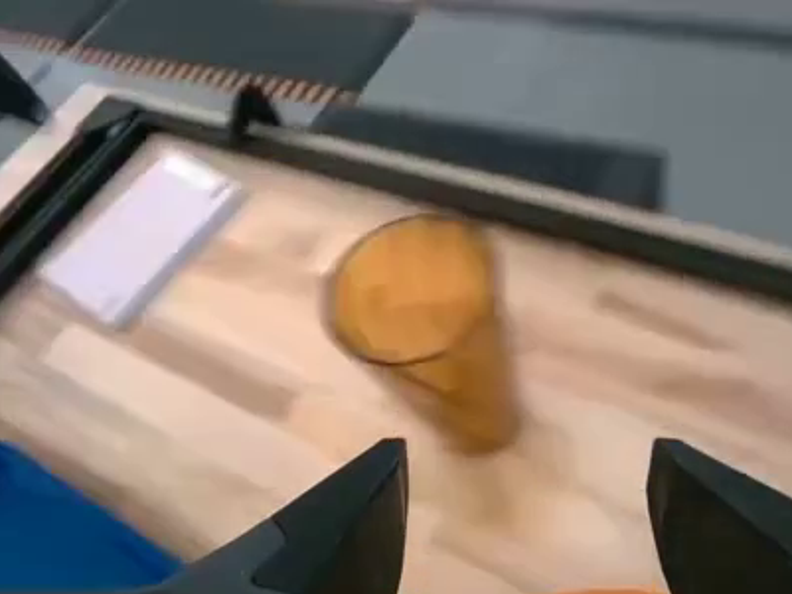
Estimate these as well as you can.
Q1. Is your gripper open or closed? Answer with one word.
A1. Open

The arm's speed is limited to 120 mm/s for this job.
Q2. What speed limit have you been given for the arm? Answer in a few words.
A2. 120 mm/s

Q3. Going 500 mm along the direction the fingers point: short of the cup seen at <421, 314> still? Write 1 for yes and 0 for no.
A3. 0

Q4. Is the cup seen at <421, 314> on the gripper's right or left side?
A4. It's left for the cup seen at <421, 314>.

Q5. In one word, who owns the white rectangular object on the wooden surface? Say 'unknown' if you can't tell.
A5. Unknown

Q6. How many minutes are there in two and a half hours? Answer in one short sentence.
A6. There are 150 minutes in two and a half hours.

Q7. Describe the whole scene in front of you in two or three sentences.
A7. I'm looking down at a light wooden surface with a dark raised edge, and the view is quite blurry. An amber cup stands near the middle, with a flat white rectangular object to its left and something blue at the lower left corner. Dark gripper fingers show at the bottom, and grey floor tiles are visible beyond the edge.

